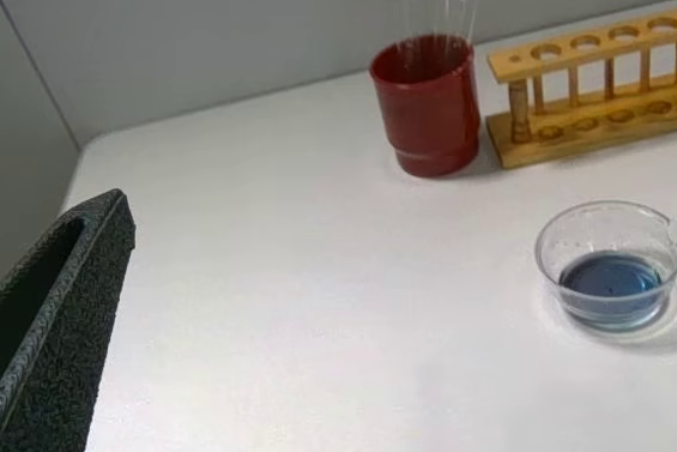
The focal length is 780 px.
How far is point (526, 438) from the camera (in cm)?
42.6
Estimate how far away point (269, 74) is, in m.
0.796
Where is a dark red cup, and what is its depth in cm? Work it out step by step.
Pixel: (412, 64)
Endpoints: (415, 37), (449, 173)
Apparent span = sqrt((449 - 415)**2 + (173 - 37)**2) = 140 px
Actual span ~ 11.2 cm
Depth = focal length * actual span / apparent span = 780 * 11.2 / 140 = 62.4 cm
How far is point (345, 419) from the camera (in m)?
0.463
